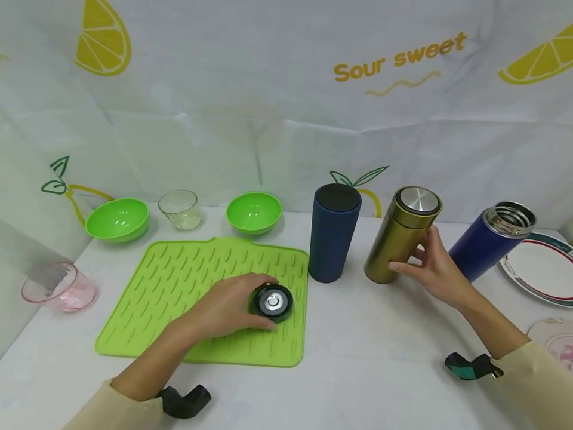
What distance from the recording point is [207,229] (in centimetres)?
60.8

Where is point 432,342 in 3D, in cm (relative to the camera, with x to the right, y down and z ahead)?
(23.5, 22.7, 43.3)

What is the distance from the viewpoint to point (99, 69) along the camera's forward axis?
1.398 feet

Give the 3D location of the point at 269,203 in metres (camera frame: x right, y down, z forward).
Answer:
(-0.036, -0.028, 0.591)

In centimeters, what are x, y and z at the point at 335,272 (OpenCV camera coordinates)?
(8.9, 11.5, 49.5)

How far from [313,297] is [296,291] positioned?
3.3 centimetres

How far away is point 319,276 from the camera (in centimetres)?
49.9

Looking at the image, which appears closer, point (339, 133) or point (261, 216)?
point (339, 133)

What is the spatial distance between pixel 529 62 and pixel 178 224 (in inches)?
26.06

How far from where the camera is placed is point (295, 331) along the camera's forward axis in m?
0.454

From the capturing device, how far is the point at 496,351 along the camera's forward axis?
0.341 m

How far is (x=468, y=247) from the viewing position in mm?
410

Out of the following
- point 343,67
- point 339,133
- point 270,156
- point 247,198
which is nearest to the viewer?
point 343,67

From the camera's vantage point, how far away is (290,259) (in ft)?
1.797

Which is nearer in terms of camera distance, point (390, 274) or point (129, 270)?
point (390, 274)

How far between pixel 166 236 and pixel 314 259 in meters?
0.322

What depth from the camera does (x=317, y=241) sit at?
0.441 meters

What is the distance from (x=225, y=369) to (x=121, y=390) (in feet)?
0.477

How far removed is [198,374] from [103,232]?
351mm

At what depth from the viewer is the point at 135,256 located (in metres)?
0.567

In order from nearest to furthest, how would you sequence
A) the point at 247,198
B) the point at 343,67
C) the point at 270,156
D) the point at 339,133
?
the point at 343,67, the point at 339,133, the point at 270,156, the point at 247,198

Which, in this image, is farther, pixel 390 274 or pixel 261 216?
pixel 261 216

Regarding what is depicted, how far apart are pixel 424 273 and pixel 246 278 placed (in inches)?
10.62
